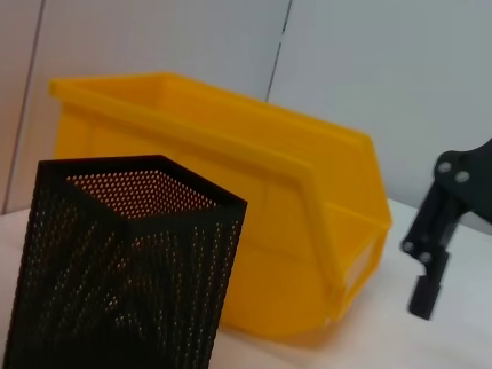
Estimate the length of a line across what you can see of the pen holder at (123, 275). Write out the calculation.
Real size ≈ 9.6 cm
Edges: (22, 255), (225, 291)
Size in pixels = √((225 - 22)² + (291 - 255)²) = 206 px
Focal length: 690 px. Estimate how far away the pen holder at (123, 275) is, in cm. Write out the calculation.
Depth = focal length · real size / size in pixels = 690 · 9.6 / 206 = 32.2 cm
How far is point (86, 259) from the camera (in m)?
0.306
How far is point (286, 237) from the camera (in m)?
0.418
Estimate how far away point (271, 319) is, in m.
0.432
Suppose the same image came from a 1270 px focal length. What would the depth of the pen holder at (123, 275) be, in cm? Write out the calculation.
Depth = focal length · real size / size in pixels = 1270 · 9.6 / 206 = 59.2 cm
